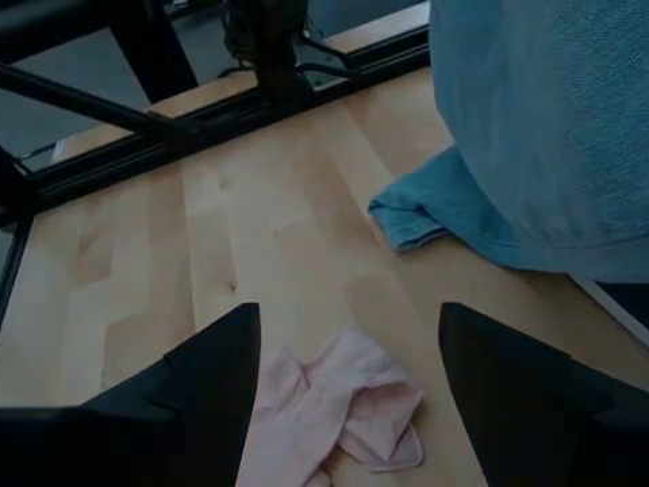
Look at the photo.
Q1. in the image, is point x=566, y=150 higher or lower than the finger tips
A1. higher

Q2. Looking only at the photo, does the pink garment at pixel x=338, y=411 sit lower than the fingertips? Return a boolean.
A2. true

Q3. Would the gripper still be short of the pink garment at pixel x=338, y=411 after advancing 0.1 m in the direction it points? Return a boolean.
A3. true

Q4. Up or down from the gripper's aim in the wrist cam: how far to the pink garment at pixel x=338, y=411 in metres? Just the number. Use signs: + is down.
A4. 0.146

